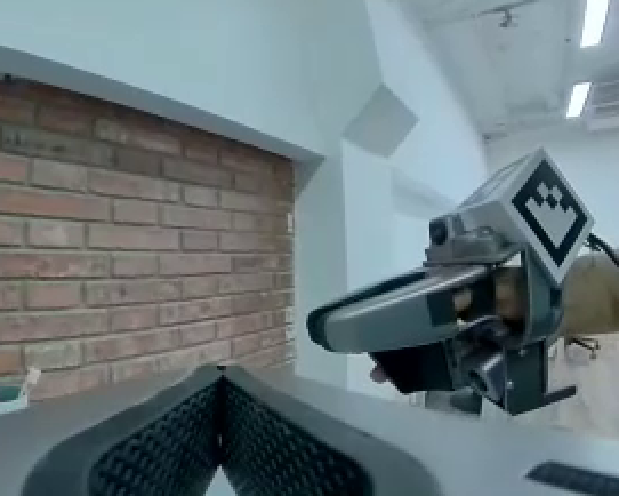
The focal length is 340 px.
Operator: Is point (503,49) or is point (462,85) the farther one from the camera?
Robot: point (462,85)
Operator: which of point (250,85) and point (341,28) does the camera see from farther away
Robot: point (341,28)
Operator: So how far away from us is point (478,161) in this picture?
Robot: 459.5cm
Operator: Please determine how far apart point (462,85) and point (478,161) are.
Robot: 110.2cm
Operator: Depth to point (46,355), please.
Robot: 51.9cm
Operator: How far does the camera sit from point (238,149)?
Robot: 96.2cm
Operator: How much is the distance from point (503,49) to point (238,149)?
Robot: 369.8cm
